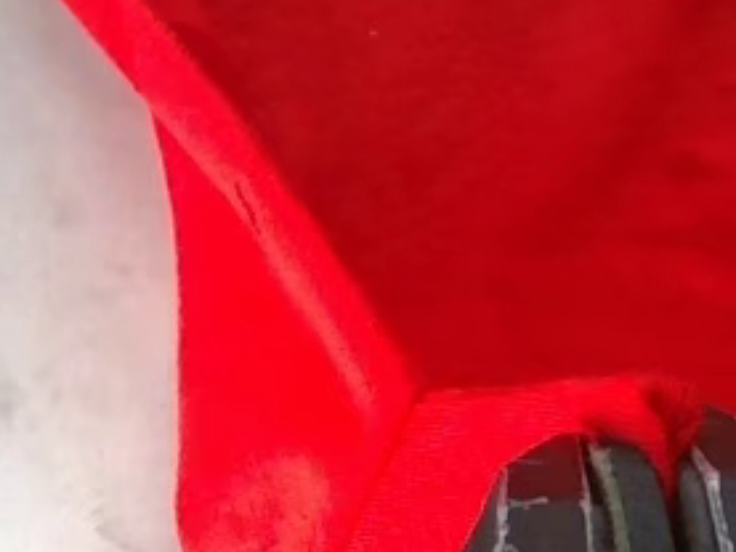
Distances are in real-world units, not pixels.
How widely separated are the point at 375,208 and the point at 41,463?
0.246 feet

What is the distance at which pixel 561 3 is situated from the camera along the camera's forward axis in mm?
194

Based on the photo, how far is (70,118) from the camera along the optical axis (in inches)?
9.33

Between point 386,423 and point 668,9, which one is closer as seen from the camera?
point 386,423

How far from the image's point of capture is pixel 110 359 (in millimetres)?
199

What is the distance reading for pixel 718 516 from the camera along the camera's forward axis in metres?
0.07

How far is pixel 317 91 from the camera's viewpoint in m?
0.19

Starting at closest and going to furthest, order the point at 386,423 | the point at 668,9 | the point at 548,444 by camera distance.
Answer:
the point at 548,444 → the point at 386,423 → the point at 668,9

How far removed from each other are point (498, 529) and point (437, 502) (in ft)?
0.12

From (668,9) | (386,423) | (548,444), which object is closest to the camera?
(548,444)

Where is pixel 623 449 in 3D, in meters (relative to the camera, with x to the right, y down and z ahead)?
(0.020, 0.014, 0.080)

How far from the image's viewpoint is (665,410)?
0.283 ft

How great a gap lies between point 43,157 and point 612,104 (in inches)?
4.77

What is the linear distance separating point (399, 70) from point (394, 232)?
0.125 feet

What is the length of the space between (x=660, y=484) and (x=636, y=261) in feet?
0.29

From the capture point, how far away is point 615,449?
0.262ft

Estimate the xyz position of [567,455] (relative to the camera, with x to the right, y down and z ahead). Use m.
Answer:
(0.015, 0.014, 0.079)

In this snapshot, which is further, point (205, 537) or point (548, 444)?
point (205, 537)

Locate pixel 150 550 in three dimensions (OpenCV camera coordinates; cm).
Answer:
(-3.5, 4.5, 17.2)

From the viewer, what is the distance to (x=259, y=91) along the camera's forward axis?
192mm

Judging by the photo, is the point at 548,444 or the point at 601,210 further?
the point at 601,210

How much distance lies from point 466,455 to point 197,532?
57 millimetres

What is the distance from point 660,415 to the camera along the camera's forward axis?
0.09 meters
